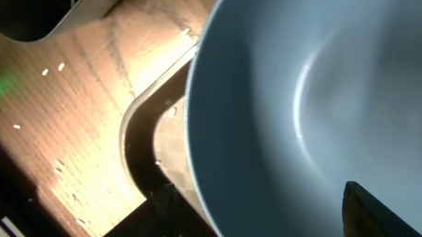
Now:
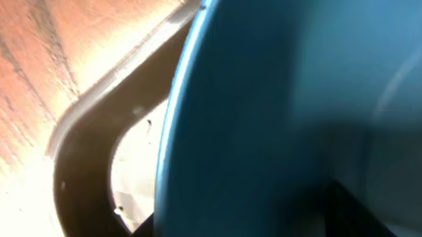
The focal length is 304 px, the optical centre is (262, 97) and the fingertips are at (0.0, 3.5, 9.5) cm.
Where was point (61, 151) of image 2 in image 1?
[128, 126]
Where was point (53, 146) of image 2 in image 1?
[124, 123]
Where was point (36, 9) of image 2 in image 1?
[110, 46]
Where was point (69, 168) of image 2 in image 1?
[132, 136]
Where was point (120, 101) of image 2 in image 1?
[158, 98]
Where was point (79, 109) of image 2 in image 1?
[136, 104]
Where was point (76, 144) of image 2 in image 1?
[136, 122]
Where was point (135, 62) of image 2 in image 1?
[168, 76]
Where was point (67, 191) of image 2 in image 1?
[131, 148]
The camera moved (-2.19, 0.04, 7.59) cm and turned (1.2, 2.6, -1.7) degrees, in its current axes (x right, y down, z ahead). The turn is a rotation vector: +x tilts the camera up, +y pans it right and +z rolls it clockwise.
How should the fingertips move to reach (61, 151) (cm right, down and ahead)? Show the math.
Same point in image 1: (128, 126)
Lens distortion: small
Without the rotation = (128, 126) rotated by (-1.2, -2.6, 1.7) degrees = (110, 129)
Parallax in x = 110 - 61 = 49 px
Pixels from centre = 110 - 262 = -152 px
Depth = (focal length * move right - pixels from centre * move ahead) / parallax = (304 * (-2.19) - (-152) * 7.59) / 49 = (-665.76 - (-1153.68)) / 49 = 487.92 / 49 = 10.0 cm
Right of the camera = (x - centre x) * depth / focal length = (61 - 262) * 10.0 / 304 = -6.6 cm
Down from the camera = (y - centre y) * depth / focal length = (151 - 97) * 10.0 / 304 = 1.8 cm
From the fingertips = (right, down, depth) - fingertips = (-6.6, 1.8, 10.0) - (0.0, 3.5, 9.5) = (-6.6, -1.7, 0.5) cm
Would closing now pinch that exact spot? no
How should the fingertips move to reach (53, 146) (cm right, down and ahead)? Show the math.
Same point in image 1: (124, 123)
Lens distortion: small
Without the rotation = (124, 123) rotated by (-1.2, -2.6, 1.7) degrees = (106, 126)
Parallax in x = 106 - 53 = 53 px
Pixels from centre = 106 - 262 = -156 px
Depth = (focal length * move right - pixels from centre * move ahead) / parallax = (304 * (-2.19) - (-156) * 7.59) / 53 = (-665.76 - (-1184.04)) / 53 = 518.28 / 53 = 9.8 cm
Right of the camera = (x - centre x) * depth / focal length = (53 - 262) * 9.8 / 304 = -6.7 cm
Down from the camera = (y - centre y) * depth / focal length = (146 - 97) * 9.8 / 304 = 1.6 cm
From the fingertips = (right, down, depth) - fingertips = (-6.7, 1.6, 9.8) - (0.0, 3.5, 9.5) = (-6.7, -1.9, 0.3) cm
Would closing now pinch that exact spot? no
